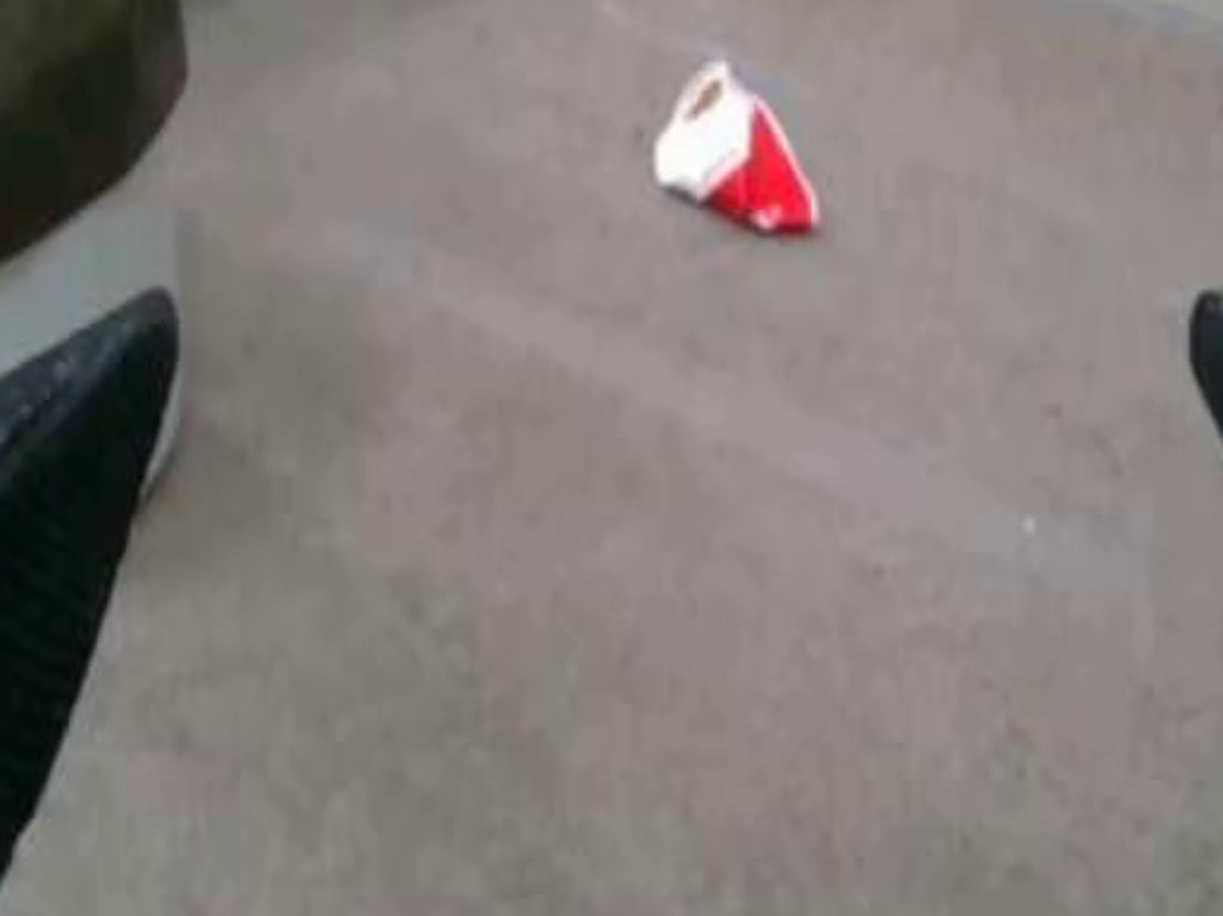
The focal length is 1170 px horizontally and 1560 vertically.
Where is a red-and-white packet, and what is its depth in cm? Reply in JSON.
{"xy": [722, 153], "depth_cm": 92.6}
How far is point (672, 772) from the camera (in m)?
0.51
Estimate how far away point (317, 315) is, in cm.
75.4
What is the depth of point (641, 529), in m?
0.63
